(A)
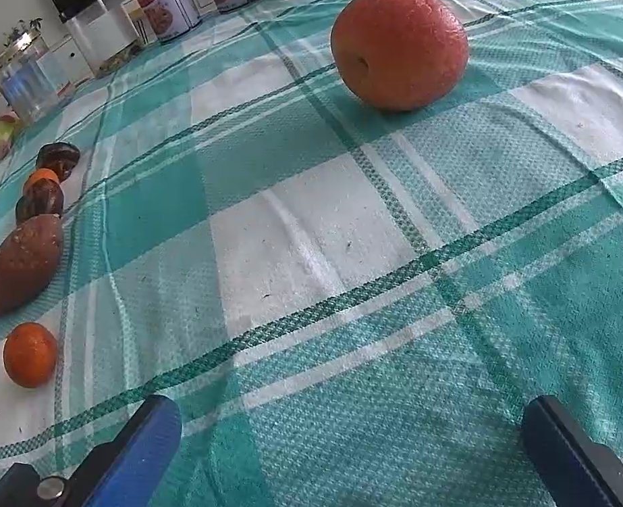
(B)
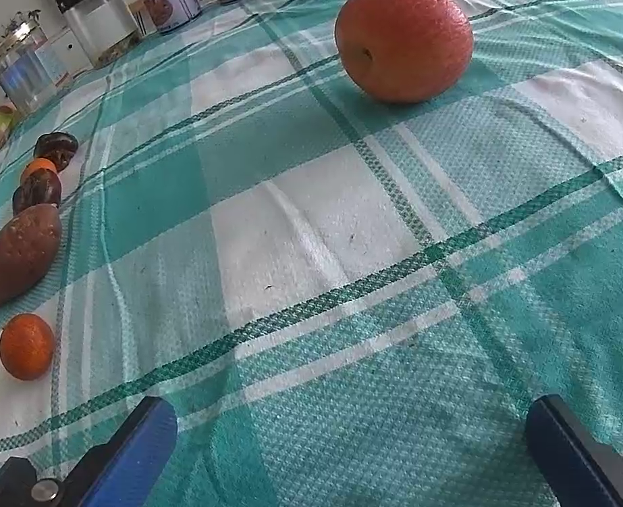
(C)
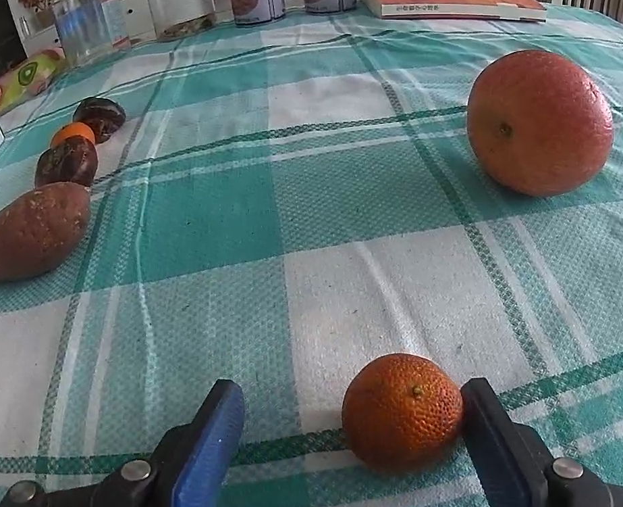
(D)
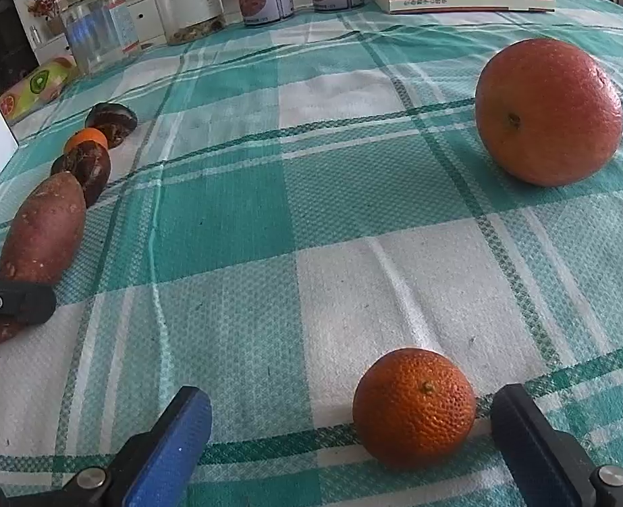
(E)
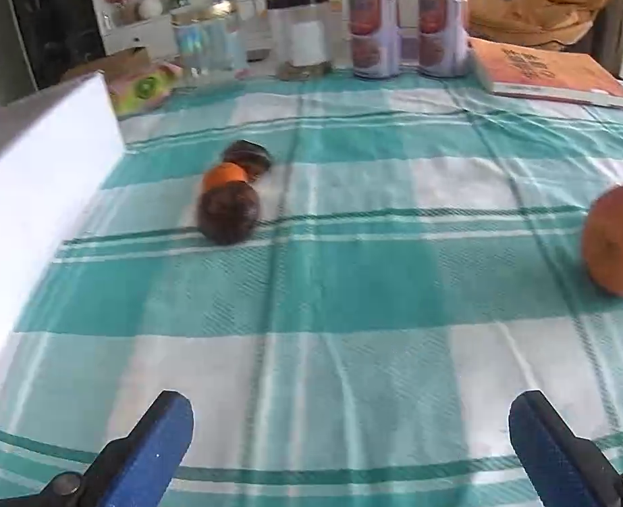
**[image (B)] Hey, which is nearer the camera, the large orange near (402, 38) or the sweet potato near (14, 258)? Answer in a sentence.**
It looks like the large orange is nearer.

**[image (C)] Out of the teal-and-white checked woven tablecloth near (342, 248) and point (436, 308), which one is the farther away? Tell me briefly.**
Probably the teal-and-white checked woven tablecloth near (342, 248).

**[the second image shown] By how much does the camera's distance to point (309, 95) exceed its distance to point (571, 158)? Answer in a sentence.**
Point (309, 95) sits 3.4 in further back.

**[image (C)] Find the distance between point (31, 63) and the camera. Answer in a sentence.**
Point (31, 63) sits about 16.5 in away.

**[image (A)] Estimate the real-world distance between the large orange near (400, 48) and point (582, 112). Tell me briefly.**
Close to 3.9 in.

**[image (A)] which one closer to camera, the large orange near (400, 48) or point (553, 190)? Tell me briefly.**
Closer: point (553, 190)

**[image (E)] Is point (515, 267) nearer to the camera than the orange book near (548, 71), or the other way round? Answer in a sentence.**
Point (515, 267) is the nearer one.

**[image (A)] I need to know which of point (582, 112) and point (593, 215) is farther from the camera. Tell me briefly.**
Point (582, 112).

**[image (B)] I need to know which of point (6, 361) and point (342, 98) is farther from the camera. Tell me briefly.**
Point (342, 98), I'd say.

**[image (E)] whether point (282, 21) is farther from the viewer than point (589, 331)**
yes

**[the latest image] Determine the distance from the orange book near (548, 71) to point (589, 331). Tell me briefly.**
approx 15.9 in

